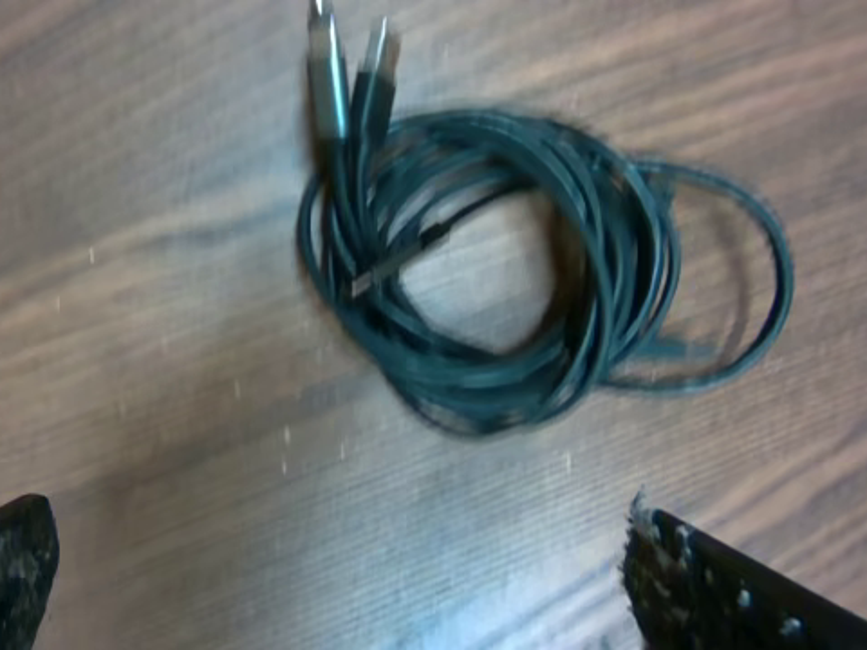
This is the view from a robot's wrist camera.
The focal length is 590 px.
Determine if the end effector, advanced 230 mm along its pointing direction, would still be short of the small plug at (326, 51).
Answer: no
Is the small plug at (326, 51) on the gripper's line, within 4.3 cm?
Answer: no
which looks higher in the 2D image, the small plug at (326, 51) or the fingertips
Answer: the small plug at (326, 51)
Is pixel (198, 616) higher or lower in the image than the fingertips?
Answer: lower
